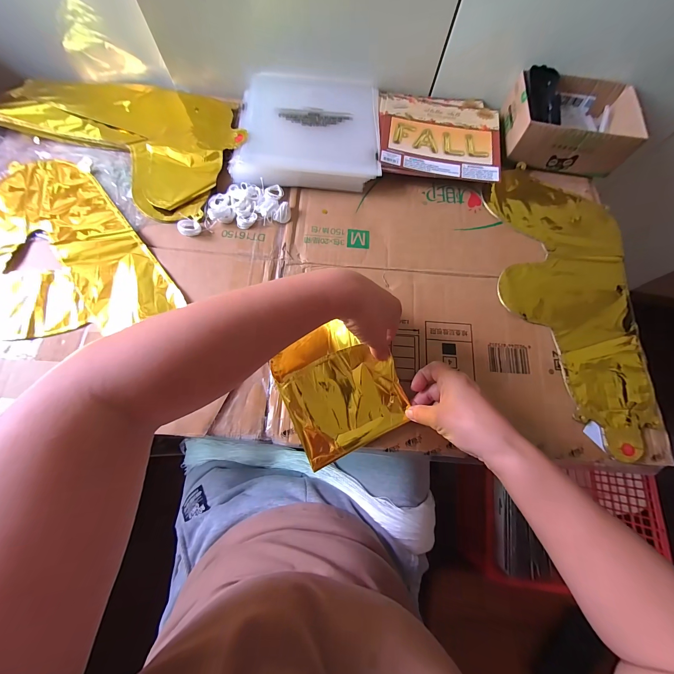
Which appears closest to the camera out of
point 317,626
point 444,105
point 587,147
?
point 317,626

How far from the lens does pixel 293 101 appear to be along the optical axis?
0.485 m

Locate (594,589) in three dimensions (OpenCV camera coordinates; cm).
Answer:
(21.1, 20.6, 23.3)

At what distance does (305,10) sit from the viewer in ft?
1.742

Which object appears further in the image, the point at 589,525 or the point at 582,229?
the point at 582,229

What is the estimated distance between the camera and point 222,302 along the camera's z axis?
20.6 cm

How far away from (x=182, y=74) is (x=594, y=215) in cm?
75.2

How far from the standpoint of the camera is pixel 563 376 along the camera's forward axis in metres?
0.387

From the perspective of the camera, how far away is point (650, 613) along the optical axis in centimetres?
21.5

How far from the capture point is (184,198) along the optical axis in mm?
440

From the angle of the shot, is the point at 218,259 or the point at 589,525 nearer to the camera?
the point at 589,525

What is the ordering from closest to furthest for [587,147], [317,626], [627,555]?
[317,626], [627,555], [587,147]

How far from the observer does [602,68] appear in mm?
562

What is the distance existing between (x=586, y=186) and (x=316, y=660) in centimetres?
71.5

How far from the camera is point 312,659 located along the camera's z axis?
18.0 cm

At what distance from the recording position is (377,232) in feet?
1.444

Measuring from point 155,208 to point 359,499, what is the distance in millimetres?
537

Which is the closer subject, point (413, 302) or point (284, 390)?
point (284, 390)

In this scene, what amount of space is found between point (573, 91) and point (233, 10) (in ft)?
1.951

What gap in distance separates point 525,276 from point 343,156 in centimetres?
33.4

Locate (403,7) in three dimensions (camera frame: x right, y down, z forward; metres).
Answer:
(0.128, -0.633, 0.547)

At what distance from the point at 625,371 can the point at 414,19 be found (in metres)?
0.731

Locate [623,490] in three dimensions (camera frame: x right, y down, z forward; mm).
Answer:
(677, 363, 673)
